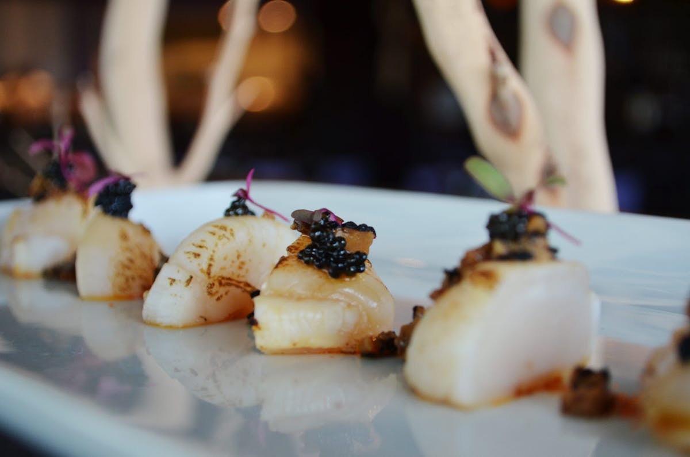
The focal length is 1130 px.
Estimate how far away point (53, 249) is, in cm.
34.4
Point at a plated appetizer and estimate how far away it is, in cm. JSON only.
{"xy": [503, 318], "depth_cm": 21.9}
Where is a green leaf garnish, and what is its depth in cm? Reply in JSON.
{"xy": [489, 178], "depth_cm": 23.2}
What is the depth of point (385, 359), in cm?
25.1
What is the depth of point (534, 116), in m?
0.341
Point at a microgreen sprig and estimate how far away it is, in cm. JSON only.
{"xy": [506, 189], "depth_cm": 23.2}
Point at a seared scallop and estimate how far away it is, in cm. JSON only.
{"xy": [216, 271], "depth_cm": 28.6}
